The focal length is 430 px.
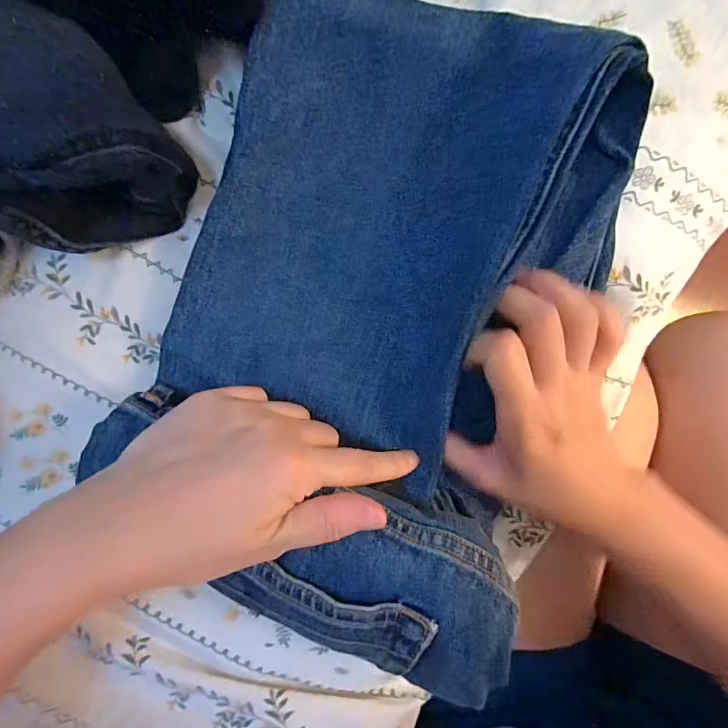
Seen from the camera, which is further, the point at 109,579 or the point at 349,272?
the point at 349,272

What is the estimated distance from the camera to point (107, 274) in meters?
0.27

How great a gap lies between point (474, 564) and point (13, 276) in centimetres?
32.2

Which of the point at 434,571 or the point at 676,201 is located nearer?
the point at 434,571

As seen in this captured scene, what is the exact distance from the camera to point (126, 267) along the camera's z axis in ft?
0.88

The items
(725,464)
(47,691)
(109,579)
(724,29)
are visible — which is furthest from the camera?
(725,464)

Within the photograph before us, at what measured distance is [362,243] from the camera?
24.9 cm

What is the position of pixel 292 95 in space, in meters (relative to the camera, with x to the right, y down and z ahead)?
(-0.039, -0.146, 0.236)

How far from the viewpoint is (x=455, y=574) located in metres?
0.19

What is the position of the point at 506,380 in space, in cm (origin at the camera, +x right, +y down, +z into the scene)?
(7.0, 0.8, 20.9)

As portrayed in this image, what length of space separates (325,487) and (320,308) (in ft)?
0.34

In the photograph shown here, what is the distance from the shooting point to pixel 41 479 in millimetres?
279

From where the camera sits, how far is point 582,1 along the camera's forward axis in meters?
0.23

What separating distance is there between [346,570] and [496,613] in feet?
0.22

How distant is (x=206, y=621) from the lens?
10.16 inches

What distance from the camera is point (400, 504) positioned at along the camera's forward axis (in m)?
0.22

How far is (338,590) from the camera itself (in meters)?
0.19

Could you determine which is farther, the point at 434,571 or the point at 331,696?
the point at 331,696

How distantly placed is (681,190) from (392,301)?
0.585ft

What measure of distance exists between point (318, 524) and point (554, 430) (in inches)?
4.89

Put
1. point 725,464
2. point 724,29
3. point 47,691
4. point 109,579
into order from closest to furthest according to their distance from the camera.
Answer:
point 109,579 < point 724,29 < point 47,691 < point 725,464

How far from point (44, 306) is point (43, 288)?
1.2cm

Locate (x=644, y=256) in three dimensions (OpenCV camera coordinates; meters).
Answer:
(0.163, -0.063, 0.246)
